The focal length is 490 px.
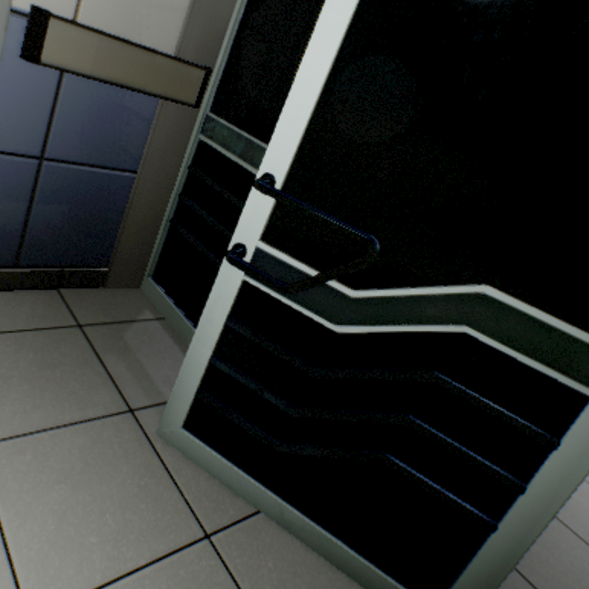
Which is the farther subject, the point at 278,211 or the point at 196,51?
the point at 196,51

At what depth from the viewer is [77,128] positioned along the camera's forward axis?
1.80 metres

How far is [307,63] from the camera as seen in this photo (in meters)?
1.19

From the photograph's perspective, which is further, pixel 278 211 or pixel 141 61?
pixel 141 61

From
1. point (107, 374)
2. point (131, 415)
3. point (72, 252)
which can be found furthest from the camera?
point (72, 252)

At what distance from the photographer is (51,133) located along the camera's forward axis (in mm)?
1740

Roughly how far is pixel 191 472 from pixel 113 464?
0.25m

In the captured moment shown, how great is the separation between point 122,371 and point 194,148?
1033 mm

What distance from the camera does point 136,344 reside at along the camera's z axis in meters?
2.07

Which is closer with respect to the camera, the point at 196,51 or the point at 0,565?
the point at 0,565

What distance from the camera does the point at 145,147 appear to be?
2.05 metres

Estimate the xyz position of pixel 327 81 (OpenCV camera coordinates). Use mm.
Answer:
(83, -548, 1206)

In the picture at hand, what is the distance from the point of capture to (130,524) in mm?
1399

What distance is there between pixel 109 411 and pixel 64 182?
37.0 inches

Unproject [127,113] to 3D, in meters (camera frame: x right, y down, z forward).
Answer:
(-0.70, -0.76, 1.90)

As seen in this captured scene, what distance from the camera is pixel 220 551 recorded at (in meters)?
1.46

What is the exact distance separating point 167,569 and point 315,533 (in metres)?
0.45

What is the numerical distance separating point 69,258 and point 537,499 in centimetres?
190

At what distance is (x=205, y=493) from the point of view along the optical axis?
160 cm

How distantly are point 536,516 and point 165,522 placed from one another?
960 mm

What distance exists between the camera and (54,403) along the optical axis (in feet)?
5.29

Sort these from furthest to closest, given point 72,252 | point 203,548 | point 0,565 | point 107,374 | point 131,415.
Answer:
point 72,252, point 107,374, point 131,415, point 203,548, point 0,565

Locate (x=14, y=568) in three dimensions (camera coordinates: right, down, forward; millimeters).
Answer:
(-661, 634, 1171)
